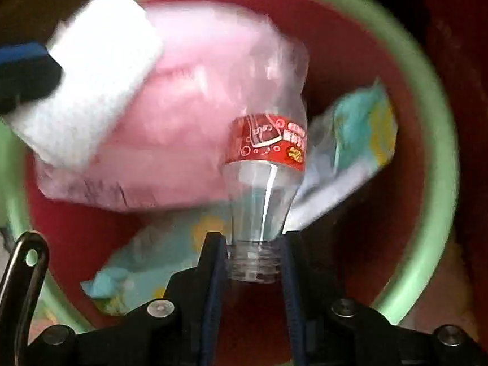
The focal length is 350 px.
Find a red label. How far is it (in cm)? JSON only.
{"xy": [262, 136], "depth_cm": 12.5}
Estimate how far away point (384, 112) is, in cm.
16.0
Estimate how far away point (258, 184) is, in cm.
12.3
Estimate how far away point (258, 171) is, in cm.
12.3
